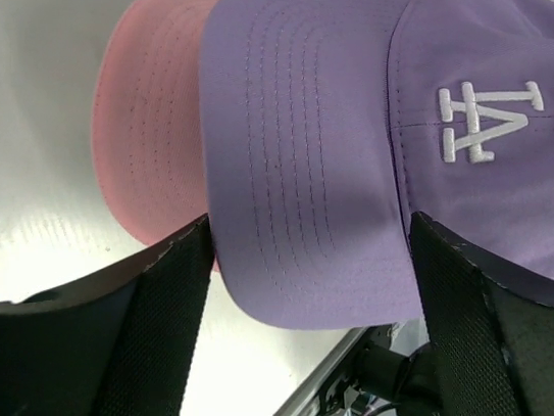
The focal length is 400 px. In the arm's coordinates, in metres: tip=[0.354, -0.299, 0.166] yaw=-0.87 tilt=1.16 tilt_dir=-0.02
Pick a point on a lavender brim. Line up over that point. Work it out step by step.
Lavender brim: at (293, 150)
Spot straight below the gripper: (307, 215)
Error right in the picture ~ -0.009 m
Error up in the picture ~ 0.025 m
Picture right, in the arm's axes = (cos(yaw), sin(yaw)) = (cos(-0.87), sin(-0.87)) = (0.645, -0.764)
Picture up, in the arm's axes = (-sin(yaw), cos(yaw)) = (0.764, 0.645)
Move = error right * picture right + error up * picture up = -0.009 * (0.645, -0.764) + 0.025 * (0.764, 0.645) = (0.013, 0.023) m
New position = tip + move = (0.354, -0.299) + (0.013, 0.023) = (0.367, -0.276) m
Length of the move = sqrt(0.013**2 + 0.023**2) = 0.026 m
Already lined up (within 0.02 m)? 0.026 >= 0.02, so no
